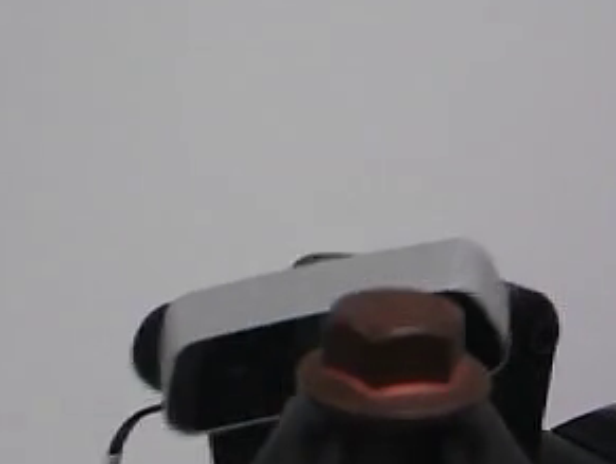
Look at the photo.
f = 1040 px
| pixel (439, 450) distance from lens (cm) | 10 |
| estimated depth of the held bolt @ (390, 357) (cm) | 10 |
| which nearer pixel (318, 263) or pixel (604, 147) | pixel (318, 263) |
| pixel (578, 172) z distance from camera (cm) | 67 |
